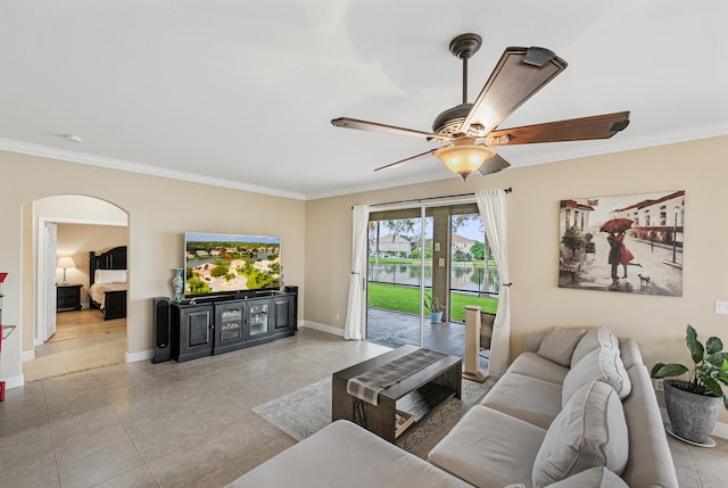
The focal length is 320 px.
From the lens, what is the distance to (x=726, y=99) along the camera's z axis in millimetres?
2348

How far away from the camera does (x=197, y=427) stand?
282 centimetres

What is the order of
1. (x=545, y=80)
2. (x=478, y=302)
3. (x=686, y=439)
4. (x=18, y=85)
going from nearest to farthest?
(x=545, y=80) → (x=18, y=85) → (x=686, y=439) → (x=478, y=302)

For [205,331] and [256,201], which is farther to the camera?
[256,201]

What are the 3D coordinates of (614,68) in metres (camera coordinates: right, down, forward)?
(1.56, -1.09, 1.97)

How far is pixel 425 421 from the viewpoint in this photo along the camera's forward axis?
2.93 meters

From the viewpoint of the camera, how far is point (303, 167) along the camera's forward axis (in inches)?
173

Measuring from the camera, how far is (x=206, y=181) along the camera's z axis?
5070mm

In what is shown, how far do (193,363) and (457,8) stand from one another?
488 centimetres

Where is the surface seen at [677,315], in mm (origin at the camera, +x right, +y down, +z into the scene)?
(2940, 672, 2967)

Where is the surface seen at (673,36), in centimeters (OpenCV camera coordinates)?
(165, -110, 168)

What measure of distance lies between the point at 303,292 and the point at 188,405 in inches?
137

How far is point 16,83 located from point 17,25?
2.77 feet

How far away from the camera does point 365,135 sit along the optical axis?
3.13 meters

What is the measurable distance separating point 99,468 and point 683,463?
4358mm

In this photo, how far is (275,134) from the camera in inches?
125

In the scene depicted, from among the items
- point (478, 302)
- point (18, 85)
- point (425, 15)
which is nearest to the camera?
point (425, 15)

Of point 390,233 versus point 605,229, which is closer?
point 605,229

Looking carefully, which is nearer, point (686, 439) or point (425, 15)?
point (425, 15)

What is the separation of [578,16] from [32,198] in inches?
210

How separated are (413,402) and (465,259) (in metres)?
2.16

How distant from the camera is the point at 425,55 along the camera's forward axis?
184 centimetres

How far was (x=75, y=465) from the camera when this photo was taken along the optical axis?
2.30 metres
